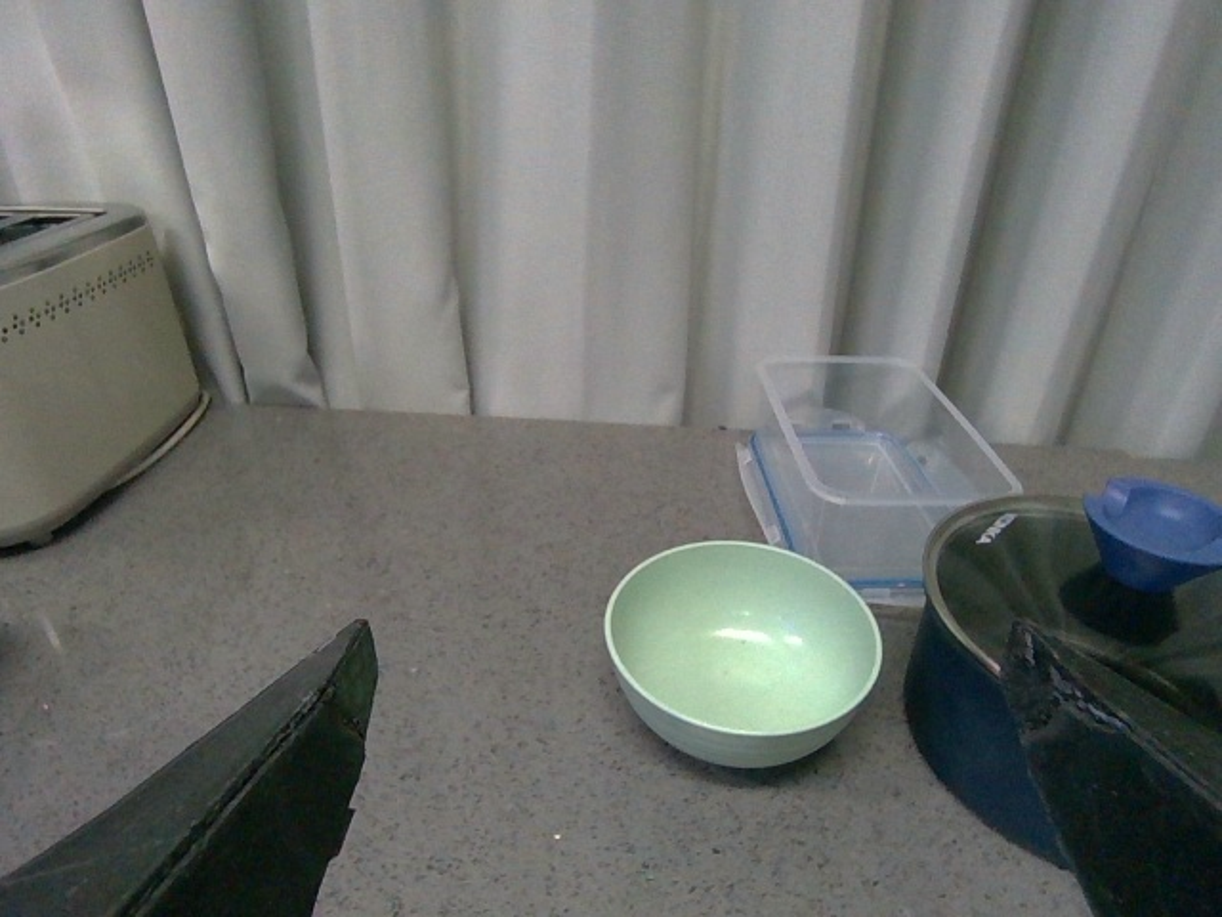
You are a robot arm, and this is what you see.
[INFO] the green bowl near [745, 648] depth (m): 0.428
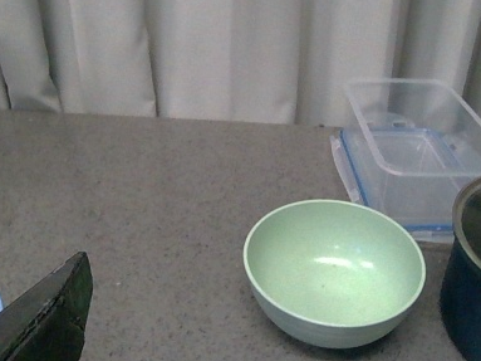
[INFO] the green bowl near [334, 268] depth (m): 0.429
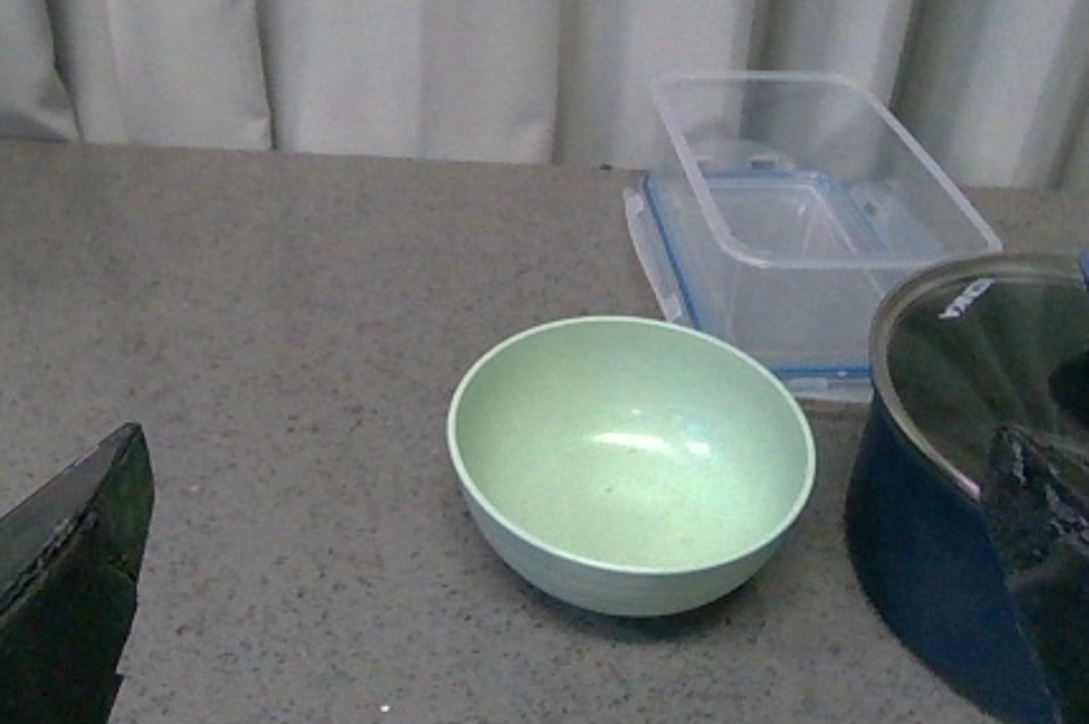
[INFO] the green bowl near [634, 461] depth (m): 0.428
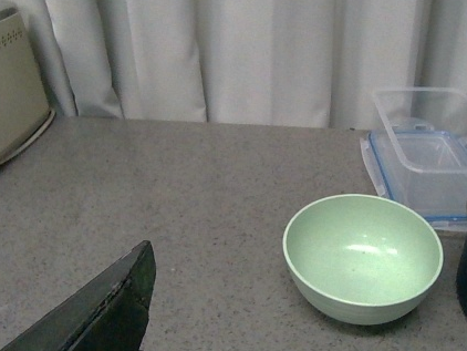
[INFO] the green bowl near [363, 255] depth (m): 0.431
